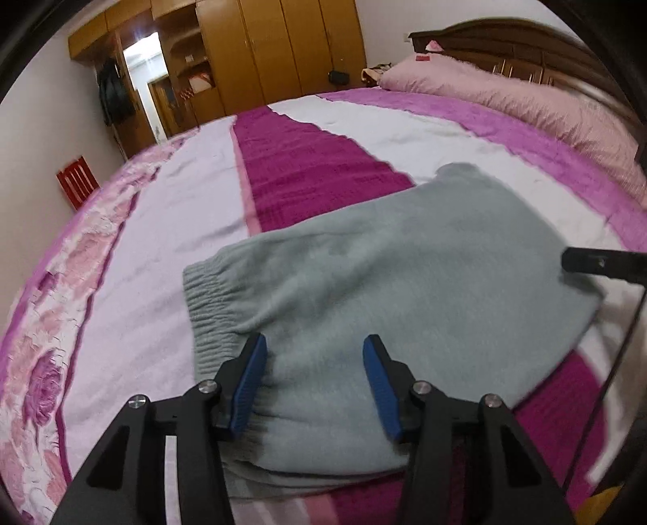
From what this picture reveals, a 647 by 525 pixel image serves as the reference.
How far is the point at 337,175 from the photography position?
28.6cm

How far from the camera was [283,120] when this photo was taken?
63.5 centimetres

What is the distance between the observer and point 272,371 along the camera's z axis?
0.384 feet

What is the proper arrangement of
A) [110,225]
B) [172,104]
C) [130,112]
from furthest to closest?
[172,104] > [130,112] > [110,225]

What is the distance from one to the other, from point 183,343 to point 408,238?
0.17 m

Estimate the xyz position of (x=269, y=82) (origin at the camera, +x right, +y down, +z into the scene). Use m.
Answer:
(-0.443, -2.015, 1.969)

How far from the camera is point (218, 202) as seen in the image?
286 millimetres

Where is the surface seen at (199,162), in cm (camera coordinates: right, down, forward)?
(-24.1, -24.2, 44.9)

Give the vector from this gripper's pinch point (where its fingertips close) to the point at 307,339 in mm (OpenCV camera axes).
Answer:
(-2, -1, -4)

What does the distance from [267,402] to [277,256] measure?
87 mm

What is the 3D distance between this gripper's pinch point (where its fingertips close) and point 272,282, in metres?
0.04

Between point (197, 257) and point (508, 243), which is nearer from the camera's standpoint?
point (508, 243)

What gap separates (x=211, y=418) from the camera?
6.3 cm

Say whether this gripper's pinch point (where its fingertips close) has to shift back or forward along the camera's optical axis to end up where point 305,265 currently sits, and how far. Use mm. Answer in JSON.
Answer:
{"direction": "forward", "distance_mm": 23}

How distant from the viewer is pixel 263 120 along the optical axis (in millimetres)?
711

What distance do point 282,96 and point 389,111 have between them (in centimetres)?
220.0

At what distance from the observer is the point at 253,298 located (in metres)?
0.14

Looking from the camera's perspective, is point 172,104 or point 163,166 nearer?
point 163,166

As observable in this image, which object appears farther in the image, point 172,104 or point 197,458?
point 172,104

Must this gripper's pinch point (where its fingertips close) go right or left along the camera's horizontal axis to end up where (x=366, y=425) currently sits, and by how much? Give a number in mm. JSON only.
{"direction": "right", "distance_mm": 24}

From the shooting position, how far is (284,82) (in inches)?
78.95

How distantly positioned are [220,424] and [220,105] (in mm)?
2893

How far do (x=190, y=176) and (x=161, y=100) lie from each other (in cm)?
289.8

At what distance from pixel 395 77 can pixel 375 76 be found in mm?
547

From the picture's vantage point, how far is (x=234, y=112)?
2.11 metres

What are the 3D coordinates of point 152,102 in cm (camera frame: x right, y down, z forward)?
(-185.5, -201.4, 188.4)

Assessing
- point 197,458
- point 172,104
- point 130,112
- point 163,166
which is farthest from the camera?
point 172,104
